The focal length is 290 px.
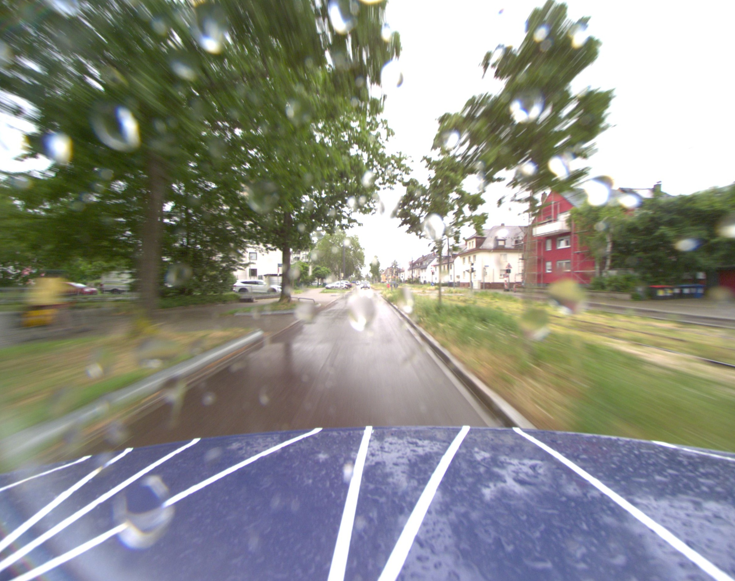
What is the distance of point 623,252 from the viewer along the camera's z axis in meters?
24.2

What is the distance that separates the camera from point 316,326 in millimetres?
11127

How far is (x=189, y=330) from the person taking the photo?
31.0 ft

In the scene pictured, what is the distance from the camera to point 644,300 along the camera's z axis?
70.4 ft

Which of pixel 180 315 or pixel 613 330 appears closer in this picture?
pixel 613 330

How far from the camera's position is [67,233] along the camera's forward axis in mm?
11772

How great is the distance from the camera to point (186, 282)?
50.1ft

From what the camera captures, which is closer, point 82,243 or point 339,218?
point 82,243

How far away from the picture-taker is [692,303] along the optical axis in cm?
1907

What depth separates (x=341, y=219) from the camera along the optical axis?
667 inches

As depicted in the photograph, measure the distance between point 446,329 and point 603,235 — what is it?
21.4 meters

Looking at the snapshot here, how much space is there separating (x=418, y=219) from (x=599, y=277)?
2409 cm

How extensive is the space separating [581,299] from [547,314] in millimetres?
13988

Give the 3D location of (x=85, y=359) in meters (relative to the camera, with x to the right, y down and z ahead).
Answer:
(-4.95, 1.20, 5.11)

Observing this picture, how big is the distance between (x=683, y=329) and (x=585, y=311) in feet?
14.3

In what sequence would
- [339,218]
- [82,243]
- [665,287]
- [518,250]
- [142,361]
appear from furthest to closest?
[518,250] > [665,287] > [339,218] > [82,243] > [142,361]

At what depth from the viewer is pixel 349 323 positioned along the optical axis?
11.4 metres

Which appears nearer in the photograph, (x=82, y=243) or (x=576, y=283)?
(x=82, y=243)

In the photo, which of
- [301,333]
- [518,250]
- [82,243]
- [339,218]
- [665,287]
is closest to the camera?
[301,333]

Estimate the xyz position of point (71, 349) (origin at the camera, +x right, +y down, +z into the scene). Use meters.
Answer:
(-6.15, 1.23, 6.06)

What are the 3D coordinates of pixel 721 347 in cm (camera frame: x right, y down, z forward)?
(888, 143, 719)

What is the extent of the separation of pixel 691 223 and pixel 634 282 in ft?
18.2

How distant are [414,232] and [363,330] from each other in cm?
446
